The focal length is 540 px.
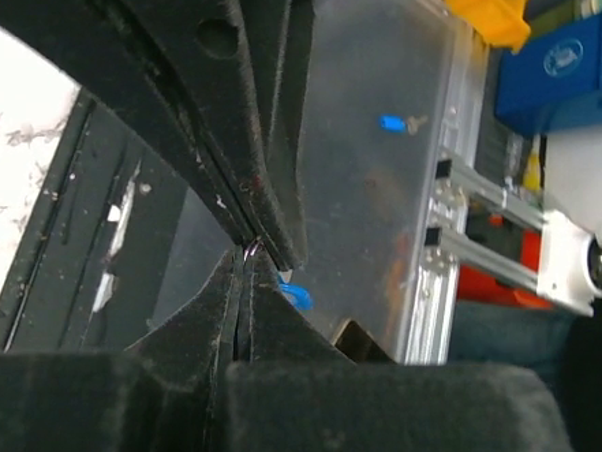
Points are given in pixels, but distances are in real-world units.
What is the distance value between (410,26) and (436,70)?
8.3cm

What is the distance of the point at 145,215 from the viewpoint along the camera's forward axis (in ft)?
1.817

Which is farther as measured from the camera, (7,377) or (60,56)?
(60,56)

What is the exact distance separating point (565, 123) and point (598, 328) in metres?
1.543

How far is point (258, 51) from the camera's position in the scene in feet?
0.438

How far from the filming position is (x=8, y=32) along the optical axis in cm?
9.2

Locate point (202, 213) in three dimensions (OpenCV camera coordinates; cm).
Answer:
(-11.0, -1.4, 59.4)

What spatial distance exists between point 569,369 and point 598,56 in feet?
4.960

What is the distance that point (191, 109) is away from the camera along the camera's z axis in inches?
4.63

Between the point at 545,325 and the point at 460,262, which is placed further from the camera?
the point at 545,325

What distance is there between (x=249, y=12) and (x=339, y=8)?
66.5 centimetres

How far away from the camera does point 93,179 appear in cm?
52.4

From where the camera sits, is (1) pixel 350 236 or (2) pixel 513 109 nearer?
(1) pixel 350 236

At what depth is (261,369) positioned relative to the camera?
0.034 m

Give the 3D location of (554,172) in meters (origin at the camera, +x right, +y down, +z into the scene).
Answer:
(1.110, -0.236, 2.390)

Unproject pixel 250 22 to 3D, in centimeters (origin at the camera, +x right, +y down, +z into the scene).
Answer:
(-1.3, -5.2, 13.3)

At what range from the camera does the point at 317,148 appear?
27.66 inches

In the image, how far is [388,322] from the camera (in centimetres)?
75.8

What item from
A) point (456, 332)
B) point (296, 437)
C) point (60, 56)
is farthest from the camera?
point (456, 332)

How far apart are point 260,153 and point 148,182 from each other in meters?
0.460

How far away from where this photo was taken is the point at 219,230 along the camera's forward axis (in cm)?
60.5

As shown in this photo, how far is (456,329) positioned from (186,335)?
3.701 ft

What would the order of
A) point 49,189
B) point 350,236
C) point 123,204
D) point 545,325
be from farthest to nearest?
point 545,325 → point 350,236 → point 123,204 → point 49,189
